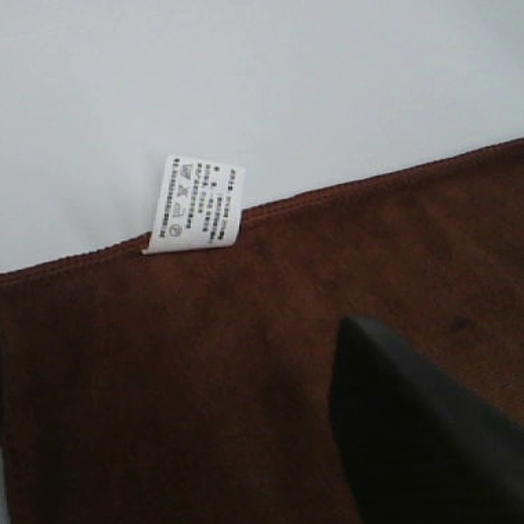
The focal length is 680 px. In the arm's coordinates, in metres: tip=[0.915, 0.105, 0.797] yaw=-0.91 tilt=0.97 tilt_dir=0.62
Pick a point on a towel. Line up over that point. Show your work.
Towel: at (279, 346)
Going straight down, the gripper lands at: (144, 462)
Offset right in the image ≈ 0.039 m
Offset up in the image ≈ 0.032 m
Image right, in the arm's axes = (cos(yaw), sin(yaw)) = (cos(-0.91), sin(-0.91)) = (0.614, -0.790)
Image up, in the arm's axes = (-sin(yaw), cos(yaw)) = (0.790, 0.614)
Move = offset right * image right + offset up * image up = 0.039 * (0.614, -0.790) + 0.032 * (0.790, 0.614) = (0.049, -0.011) m
New position = tip + move = (0.915, 0.105) + (0.049, -0.011) = (0.964, 0.094) m
Length of the move = sqrt(0.049^2 + (-0.011)^2) = 0.050 m
Lined up before the move (within 0.02 m)? 0.050 >= 0.02, so no
